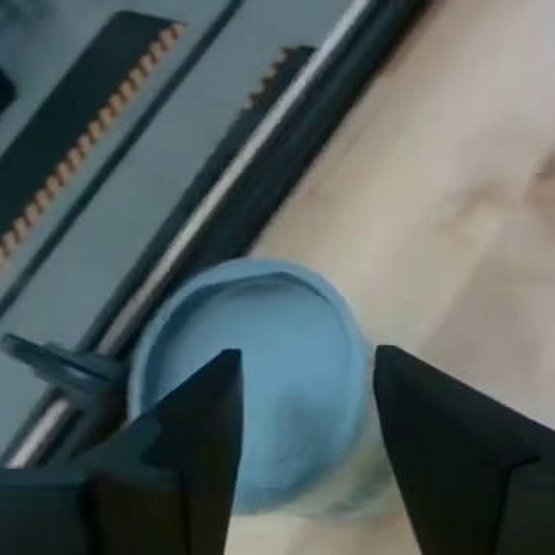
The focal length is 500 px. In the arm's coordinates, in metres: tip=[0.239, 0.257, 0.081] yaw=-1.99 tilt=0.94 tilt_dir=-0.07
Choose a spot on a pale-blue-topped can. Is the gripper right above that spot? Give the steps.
Pale-blue-topped can: pixel (255, 378)
Where the gripper would land: (327, 388)
Error right in the image ≈ -0.020 m
Error up in the image ≈ 0.005 m
Image right, in the arm's axes = (cos(yaw), sin(yaw)) = (cos(-1.99), sin(-1.99)) = (-0.407, -0.913)
Image up, in the arm's axes = (-sin(yaw), cos(yaw)) = (0.913, -0.407)
Move = error right · image right + error up · image up = -0.020 · (-0.407, -0.913) + 0.005 · (0.913, -0.407) = (0.013, 0.016) m
Goal = tip + move = (0.239, 0.257) + (0.013, 0.016) = (0.252, 0.273) m
Length of the move = √(0.013² + 0.016²) = 0.021 m
Lined up (within 0.02 m)? 0.021 ≥ 0.02, so no
